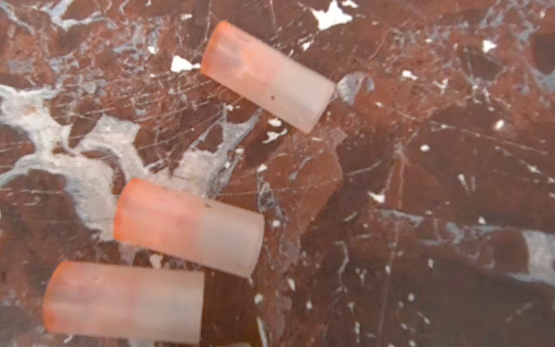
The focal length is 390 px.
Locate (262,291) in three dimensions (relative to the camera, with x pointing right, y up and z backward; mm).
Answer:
(-5, -29, -107)

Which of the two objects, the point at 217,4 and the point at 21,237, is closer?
the point at 21,237

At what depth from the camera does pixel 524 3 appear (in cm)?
14.0

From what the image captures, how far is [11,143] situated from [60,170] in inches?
0.62

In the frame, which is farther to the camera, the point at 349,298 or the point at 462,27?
the point at 462,27

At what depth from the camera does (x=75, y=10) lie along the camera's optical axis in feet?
0.36

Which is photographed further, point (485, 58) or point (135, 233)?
point (485, 58)

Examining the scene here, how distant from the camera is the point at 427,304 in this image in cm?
11.6

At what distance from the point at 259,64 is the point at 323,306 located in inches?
2.49

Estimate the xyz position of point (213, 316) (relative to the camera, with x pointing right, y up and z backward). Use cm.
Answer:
(-1.8, -3.5, -10.4)

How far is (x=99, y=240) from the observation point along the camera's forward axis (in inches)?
3.98

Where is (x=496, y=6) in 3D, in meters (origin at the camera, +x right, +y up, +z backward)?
(0.072, 0.053, -0.138)

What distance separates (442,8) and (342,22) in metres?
0.04

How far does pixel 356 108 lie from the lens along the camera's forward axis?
12.2 cm

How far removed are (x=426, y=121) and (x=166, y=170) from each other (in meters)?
0.08

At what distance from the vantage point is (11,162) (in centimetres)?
10.0

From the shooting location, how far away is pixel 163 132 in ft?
0.36

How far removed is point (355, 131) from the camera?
121 millimetres

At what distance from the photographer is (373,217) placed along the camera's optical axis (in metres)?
0.12

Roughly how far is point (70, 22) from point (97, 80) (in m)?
0.02

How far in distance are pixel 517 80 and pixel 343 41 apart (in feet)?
0.19
